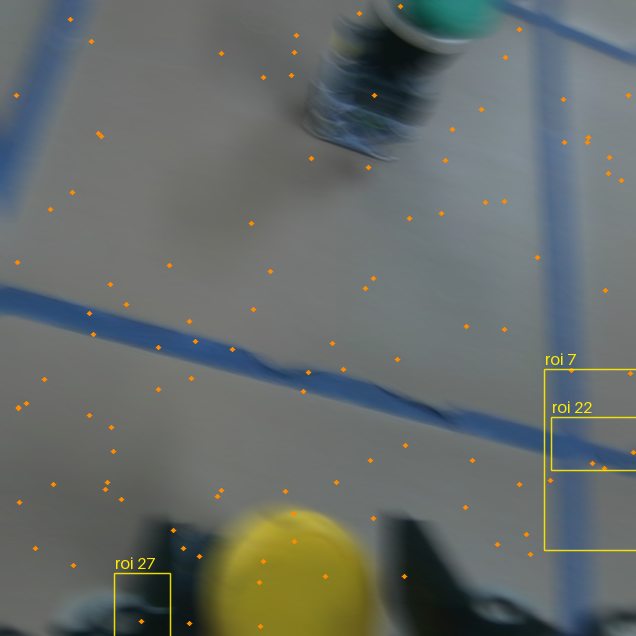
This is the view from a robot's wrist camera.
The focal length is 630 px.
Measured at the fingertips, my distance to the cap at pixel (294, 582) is 2.2 cm.
